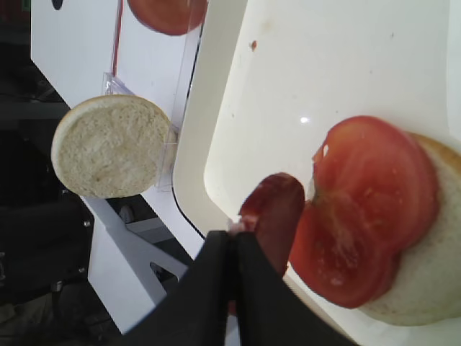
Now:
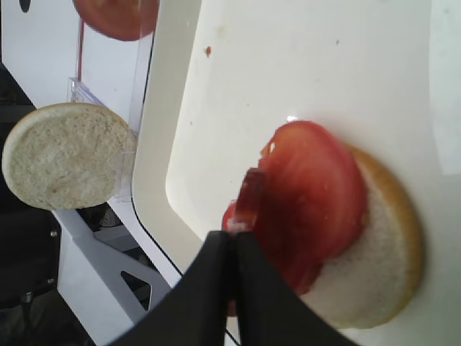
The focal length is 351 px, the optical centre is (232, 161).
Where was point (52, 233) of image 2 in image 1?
[85, 223]
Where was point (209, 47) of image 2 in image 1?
[254, 42]
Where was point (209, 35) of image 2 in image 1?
[255, 30]
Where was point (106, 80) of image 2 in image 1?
[144, 75]
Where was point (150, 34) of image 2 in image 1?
[197, 29]
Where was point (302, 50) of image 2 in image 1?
[354, 42]
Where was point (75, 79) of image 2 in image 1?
[110, 74]
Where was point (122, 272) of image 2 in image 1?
[151, 263]
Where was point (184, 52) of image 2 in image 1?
[228, 47]
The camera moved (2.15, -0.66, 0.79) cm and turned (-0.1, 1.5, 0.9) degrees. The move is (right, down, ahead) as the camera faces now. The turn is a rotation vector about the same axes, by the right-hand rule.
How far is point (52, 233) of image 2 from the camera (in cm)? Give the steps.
In image 1: (85, 223)
Lens distortion: small
Corrected for the turn = (85, 223) rotated by (0.1, -1.5, -0.9) degrees = (75, 225)
Shift in x = 75 - 52 = 23 px
Pixels from centre = 75 - 232 = -157 px
Depth = (focal length × move right - pixels from centre × move ahead) / shift = (351 × 2.15 - (-157) × 0.79) / 23 = (754.65 - (-124.03)) / 23 = 878.68 / 23 = 38.2 cm
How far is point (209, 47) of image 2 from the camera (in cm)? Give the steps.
In image 1: (254, 42)
Lens distortion: small
Corrected for the turn = (254, 42) rotated by (0.1, -1.5, -0.9) degrees = (243, 41)
Shift in x = 243 - 209 = 34 px
Pixels from centre = 243 - 232 = 11 px
Depth = (focal length × move right - pixels from centre × move ahead) / shift = (351 × 2.15 - 11 × 0.79) / 34 = (754.65 - 8.69) / 34 = 745.96 / 34 = 21.9 cm
